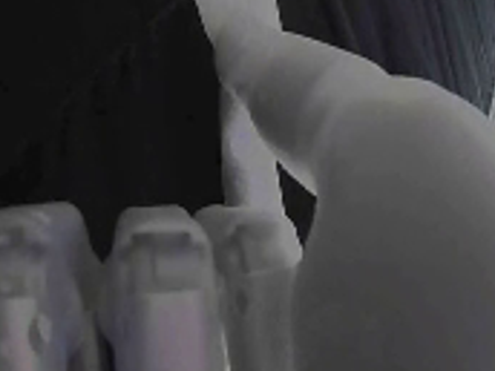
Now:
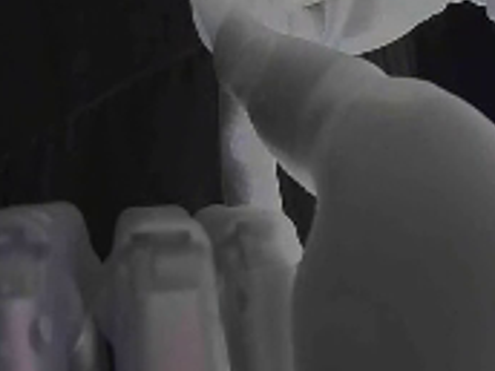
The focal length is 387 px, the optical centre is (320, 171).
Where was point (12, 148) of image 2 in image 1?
[98, 65]
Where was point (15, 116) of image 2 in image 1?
[97, 35]
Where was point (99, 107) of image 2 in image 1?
[176, 11]
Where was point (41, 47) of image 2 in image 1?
out of view
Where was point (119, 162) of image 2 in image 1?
[201, 60]
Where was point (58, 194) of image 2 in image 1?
[147, 99]
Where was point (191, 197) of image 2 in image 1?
hidden
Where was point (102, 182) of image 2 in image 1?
[187, 81]
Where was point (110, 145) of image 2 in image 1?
[191, 45]
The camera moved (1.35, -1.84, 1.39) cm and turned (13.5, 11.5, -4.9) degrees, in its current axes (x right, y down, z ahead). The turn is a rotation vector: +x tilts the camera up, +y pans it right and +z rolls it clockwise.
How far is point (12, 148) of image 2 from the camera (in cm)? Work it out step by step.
Match in image 1: (98, 65)
Lens distortion: too large to triangulate
Estimated depth ~ 46.7 cm
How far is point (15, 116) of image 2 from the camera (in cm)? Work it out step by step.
Match in image 1: (97, 35)
Lens distortion: too large to triangulate
Estimated depth ~ 47.0 cm
